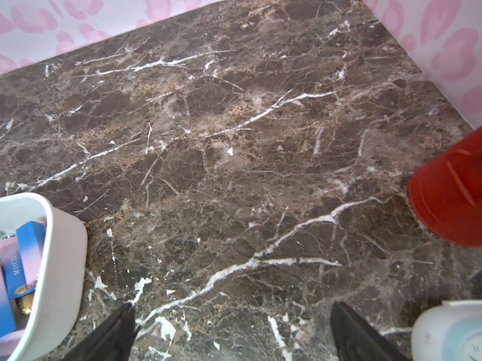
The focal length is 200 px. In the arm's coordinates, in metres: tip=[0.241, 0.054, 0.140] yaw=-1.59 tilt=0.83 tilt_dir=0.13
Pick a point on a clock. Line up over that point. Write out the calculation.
Clock: pixel (469, 330)
Where the gripper would land: (253, 279)
Offset right in the picture ≈ 0.166 m
Offset up in the picture ≈ -0.029 m
Picture right, in the arm's axes = (cos(yaw), sin(yaw)) = (cos(-1.59), sin(-1.59)) = (-0.019, -1.000)
Picture up, in the arm's axes = (-sin(yaw), cos(yaw)) = (1.000, -0.019)
Move = offset right × picture right + offset up × picture up = 0.166 × (-0.019, -1.000) + (-0.029) × (1.000, -0.019) = (-0.032, -0.165) m
Target = tip + move = (0.241, 0.054) + (-0.032, -0.165) = (0.209, -0.111) m
Distance to move = √((-0.032)² + (-0.165)²) = 0.168 m
Lined up before moving (within 0.02 m)? 0.168 ≥ 0.02, so no
